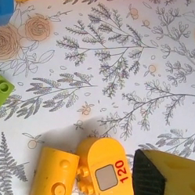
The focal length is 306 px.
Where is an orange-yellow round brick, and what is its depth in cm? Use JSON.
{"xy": [54, 178], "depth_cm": 25.7}
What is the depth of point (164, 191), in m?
0.069
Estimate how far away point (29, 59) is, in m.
0.306
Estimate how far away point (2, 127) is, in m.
0.282
